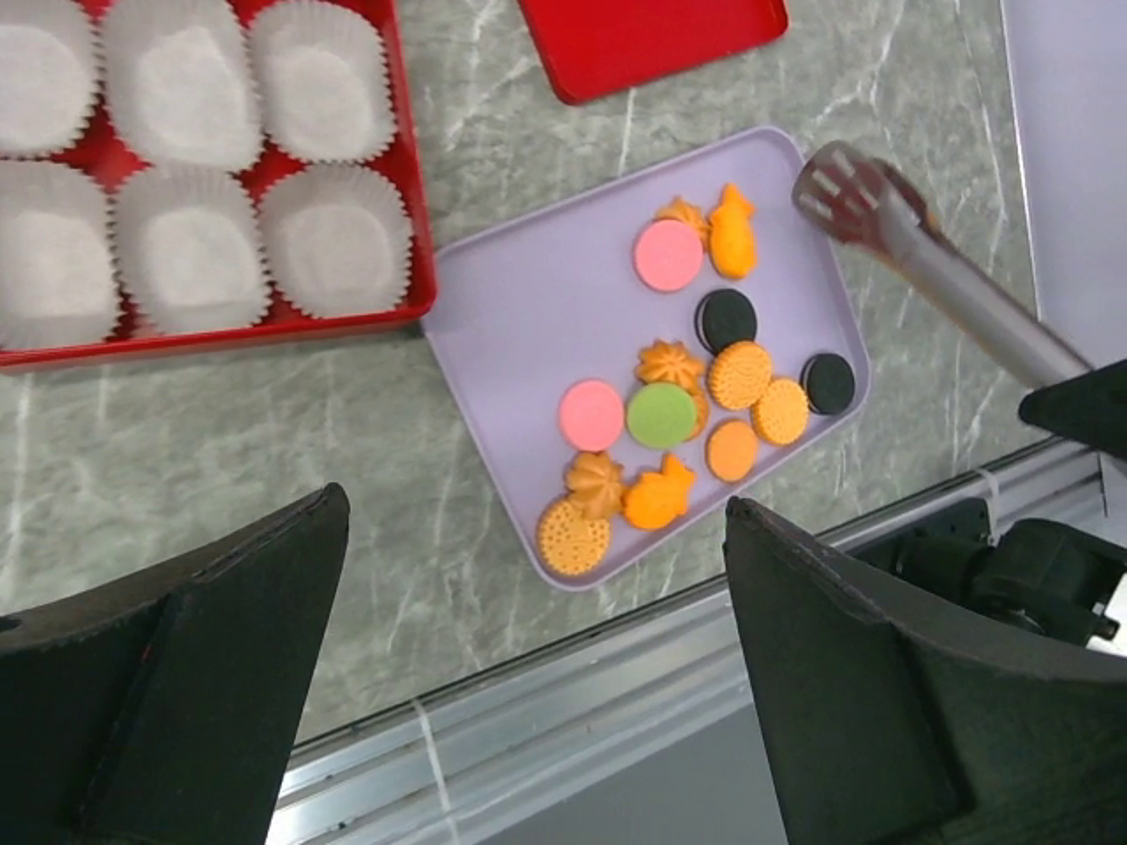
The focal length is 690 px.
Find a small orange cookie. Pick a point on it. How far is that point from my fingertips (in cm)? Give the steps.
Where the fingertips would meet: pixel (533, 509), depth ≈ 14.9 cm
Small orange cookie: pixel (742, 368), depth ≈ 45.8 cm
Forward = object depth - fingertip depth = 45.8 - 14.9 = 30.9 cm
Right of the fingertips ≈ 12.6 cm
Down from the fingertips ≈ -5.6 cm
Total distance = sqrt(forward^2 + right^2 + down^2) = sqrt(30.9^2 + 12.6^2 + (-5.6)^2) = 33.8 cm
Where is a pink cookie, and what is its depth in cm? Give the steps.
Pixel: (671, 250)
Edges: (669, 220), (669, 291)
Size in pixels = 291 - 220 = 71 px
Actual size ≈ 4.4 cm
Distance = focal length * actual size / size in pixels = 690 * 4.4 / 71 = 42.8 cm
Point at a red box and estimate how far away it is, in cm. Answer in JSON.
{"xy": [99, 154], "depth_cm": 31.2}
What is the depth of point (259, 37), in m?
0.34
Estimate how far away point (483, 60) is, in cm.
40.0
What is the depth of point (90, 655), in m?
0.07
